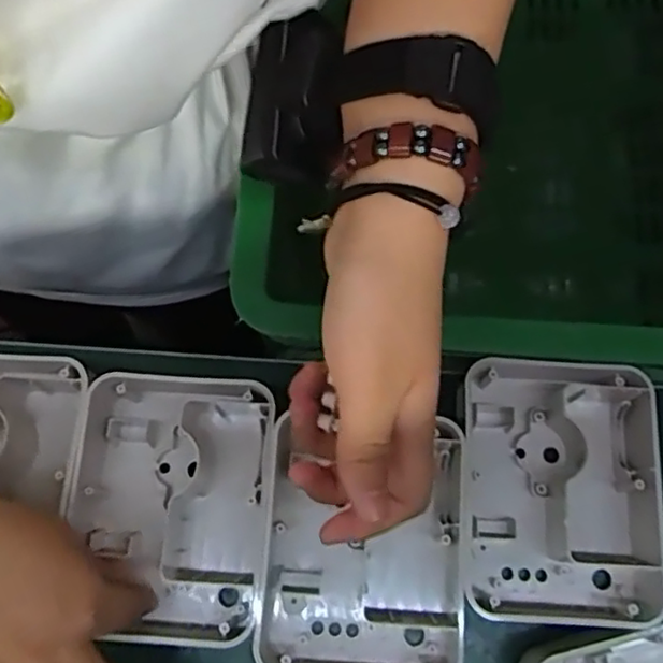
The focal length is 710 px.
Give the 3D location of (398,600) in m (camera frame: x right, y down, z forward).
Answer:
(0.035, 0.142, 0.376)

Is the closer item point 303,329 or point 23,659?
point 23,659

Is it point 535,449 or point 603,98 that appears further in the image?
point 603,98

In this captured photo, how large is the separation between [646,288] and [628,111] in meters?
0.241

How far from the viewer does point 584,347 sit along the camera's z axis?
1.130 ft

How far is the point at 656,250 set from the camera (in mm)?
781

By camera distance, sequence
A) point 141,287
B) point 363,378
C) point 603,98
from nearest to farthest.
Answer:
1. point 363,378
2. point 141,287
3. point 603,98

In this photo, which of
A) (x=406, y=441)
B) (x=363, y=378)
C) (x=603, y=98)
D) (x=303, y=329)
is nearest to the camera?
(x=363, y=378)

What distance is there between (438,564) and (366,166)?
0.226 meters

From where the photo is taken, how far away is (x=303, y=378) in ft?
0.943

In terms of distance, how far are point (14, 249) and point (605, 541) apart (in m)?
0.344

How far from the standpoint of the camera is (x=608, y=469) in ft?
1.273

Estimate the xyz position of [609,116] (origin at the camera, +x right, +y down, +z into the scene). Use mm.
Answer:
(343, -265, 858)

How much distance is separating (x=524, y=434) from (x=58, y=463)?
0.262 meters

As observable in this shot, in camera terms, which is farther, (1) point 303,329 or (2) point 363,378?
(1) point 303,329

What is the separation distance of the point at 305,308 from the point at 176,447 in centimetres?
11.9

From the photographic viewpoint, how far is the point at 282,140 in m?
0.273

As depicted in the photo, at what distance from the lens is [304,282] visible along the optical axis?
1.128 feet

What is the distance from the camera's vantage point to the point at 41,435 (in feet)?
1.325

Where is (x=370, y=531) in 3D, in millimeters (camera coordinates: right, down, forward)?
(15, 77, 275)

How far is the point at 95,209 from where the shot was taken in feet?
1.127

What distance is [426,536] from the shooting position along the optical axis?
1.254 ft

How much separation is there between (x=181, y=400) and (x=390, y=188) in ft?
0.683
